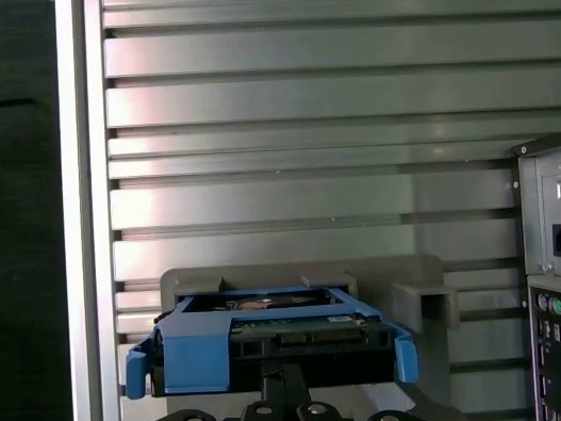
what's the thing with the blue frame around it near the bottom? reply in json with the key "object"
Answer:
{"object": "hard drive in a caddy"}
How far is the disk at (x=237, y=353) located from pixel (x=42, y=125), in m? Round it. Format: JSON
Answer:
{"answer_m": 1.18}
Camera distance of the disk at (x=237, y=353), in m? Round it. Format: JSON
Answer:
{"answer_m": 0.17}
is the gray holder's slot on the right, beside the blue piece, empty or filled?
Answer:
looks empty
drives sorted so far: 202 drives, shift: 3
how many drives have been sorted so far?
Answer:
202 drives have been sorted so far.
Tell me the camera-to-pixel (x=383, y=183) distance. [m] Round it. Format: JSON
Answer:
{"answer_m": 0.34}
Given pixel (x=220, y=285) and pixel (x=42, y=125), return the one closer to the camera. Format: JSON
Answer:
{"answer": "pixel (x=220, y=285)"}
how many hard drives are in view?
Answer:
just one
